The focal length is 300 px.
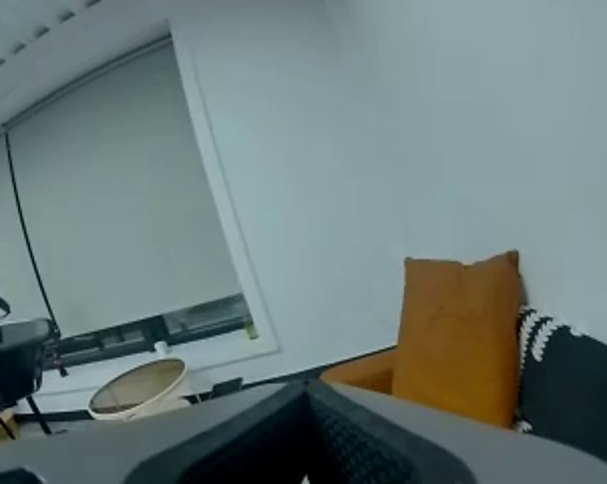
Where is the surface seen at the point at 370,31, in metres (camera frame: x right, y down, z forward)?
(0.307, -0.987, 1.230)

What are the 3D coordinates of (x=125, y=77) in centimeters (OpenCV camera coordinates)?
(-120.5, -110.8, 174.7)

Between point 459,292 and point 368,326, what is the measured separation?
1025 millimetres

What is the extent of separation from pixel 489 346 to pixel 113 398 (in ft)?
6.02

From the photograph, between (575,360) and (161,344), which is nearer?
(575,360)

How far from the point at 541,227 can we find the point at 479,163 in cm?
27.9

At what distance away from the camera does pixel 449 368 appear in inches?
29.06

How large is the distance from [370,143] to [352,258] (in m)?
0.65

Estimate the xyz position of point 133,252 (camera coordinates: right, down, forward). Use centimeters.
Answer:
(-113.8, 6.6, 189.3)

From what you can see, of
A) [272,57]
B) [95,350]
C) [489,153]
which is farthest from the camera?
[95,350]

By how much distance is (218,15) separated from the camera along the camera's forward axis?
1539mm

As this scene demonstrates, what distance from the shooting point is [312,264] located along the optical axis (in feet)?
5.61

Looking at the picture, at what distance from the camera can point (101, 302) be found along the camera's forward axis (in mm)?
1968

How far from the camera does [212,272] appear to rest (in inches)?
74.05

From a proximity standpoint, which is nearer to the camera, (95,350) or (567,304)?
(567,304)

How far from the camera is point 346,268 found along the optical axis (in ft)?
5.59

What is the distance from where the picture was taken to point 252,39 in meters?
1.55

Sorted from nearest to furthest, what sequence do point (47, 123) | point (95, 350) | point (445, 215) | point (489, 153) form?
1. point (489, 153)
2. point (445, 215)
3. point (47, 123)
4. point (95, 350)

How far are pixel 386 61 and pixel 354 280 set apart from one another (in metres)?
1.14

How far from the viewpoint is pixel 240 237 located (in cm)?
171.4

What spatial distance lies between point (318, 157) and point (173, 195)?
3.064 feet

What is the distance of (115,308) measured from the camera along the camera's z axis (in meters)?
1.97

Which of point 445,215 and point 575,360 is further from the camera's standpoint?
point 445,215
